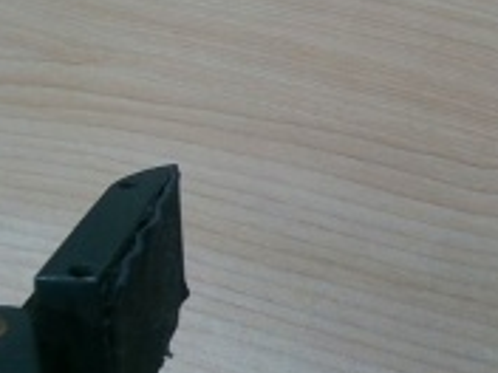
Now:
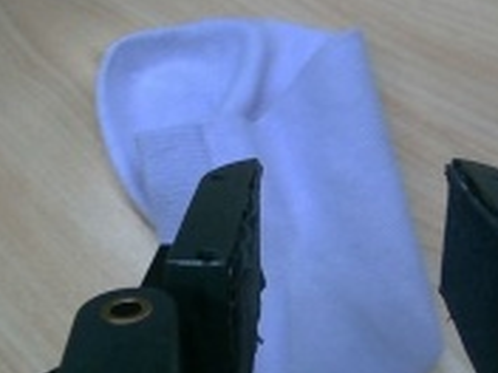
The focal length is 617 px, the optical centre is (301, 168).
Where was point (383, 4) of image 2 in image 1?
out of view
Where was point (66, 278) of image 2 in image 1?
out of view
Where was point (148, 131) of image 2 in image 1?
out of view
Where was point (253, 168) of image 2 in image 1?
on the gripper
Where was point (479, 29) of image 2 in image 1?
out of view
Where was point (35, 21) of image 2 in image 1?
out of view
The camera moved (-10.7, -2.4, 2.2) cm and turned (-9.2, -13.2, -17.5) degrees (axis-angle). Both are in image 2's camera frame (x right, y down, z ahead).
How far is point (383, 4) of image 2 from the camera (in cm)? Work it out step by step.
In image 1: out of view, so can't triangulate
Depth by eye ≈ 20.7 cm
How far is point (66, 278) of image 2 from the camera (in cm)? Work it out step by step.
In image 1: out of view, so can't triangulate
Depth by eye ≈ 16.2 cm
